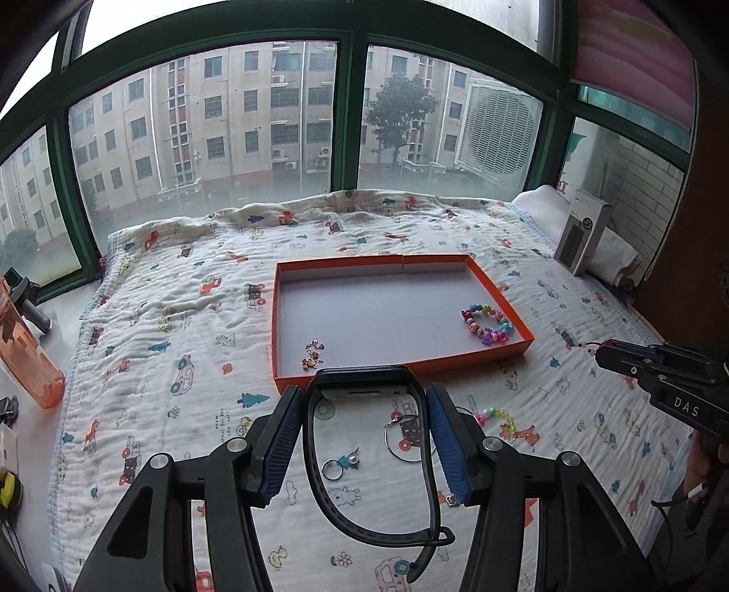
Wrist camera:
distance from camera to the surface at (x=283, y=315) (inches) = 13
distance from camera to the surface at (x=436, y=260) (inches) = 17
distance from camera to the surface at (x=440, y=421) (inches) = 4
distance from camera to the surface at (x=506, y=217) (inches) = 24
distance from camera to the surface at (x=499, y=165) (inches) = 26
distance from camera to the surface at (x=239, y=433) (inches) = 9
